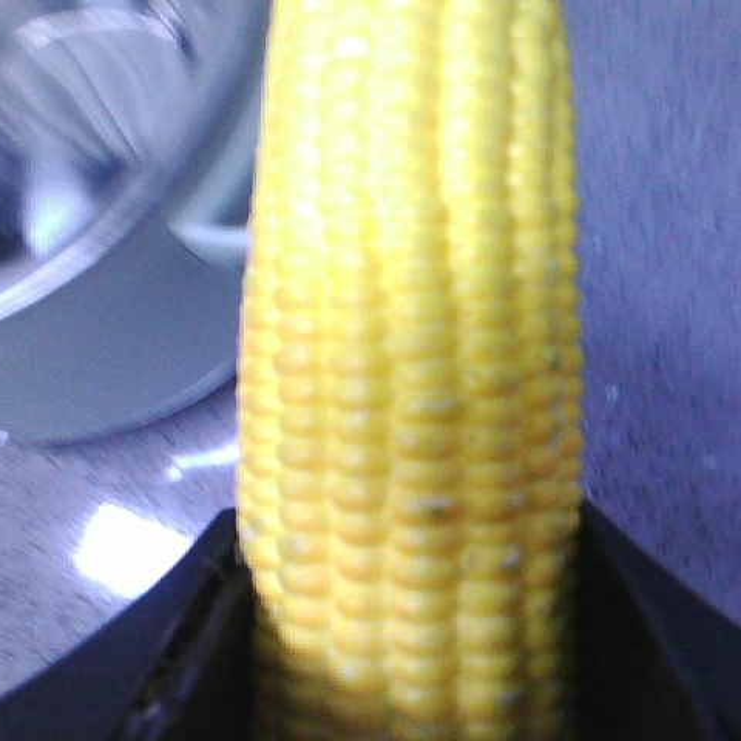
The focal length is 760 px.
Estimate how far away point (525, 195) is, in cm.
8.9
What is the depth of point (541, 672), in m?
0.091
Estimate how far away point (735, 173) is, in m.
0.313
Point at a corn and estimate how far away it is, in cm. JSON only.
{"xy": [411, 389], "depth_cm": 8.5}
